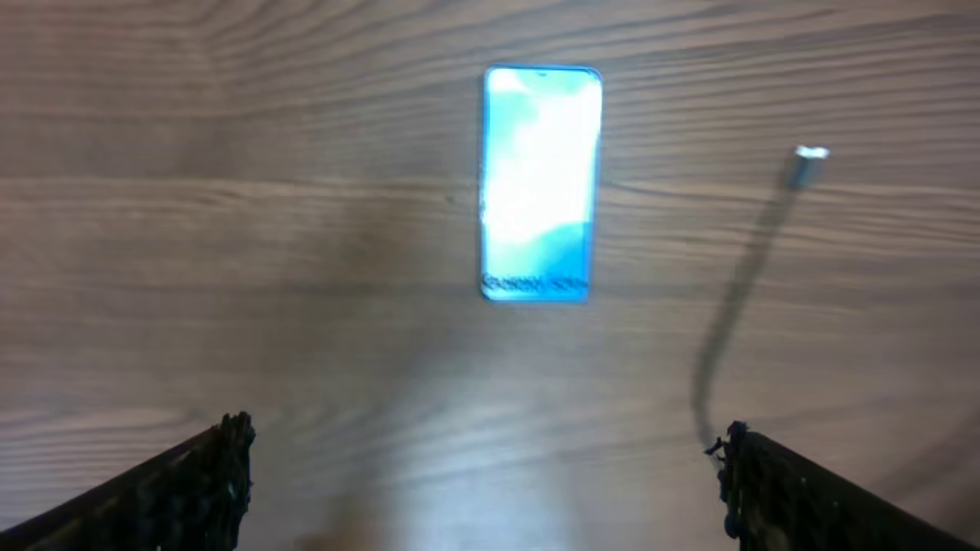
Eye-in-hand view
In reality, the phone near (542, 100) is 78 millimeters wide.
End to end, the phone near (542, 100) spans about 156 millimeters.
